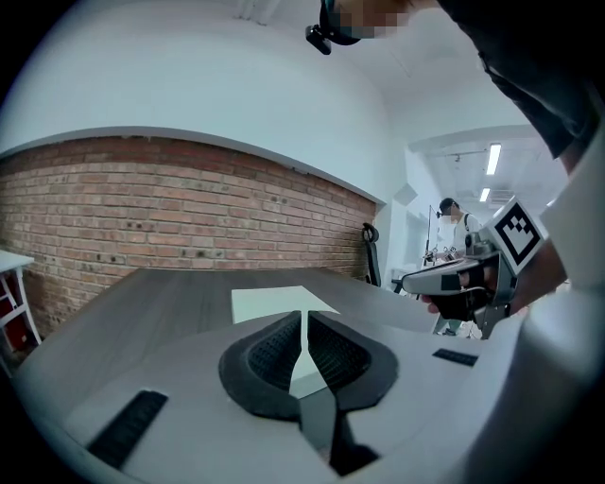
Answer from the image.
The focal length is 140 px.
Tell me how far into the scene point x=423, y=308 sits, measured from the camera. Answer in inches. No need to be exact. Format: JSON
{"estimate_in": 18}

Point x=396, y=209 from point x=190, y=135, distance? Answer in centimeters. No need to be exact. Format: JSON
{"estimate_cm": 178}

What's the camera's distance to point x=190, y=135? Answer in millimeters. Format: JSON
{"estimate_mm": 490}

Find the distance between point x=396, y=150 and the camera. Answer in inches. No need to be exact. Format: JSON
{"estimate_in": 49}

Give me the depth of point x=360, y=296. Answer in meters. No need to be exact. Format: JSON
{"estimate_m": 0.59}

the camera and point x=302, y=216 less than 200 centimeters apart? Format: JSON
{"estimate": true}

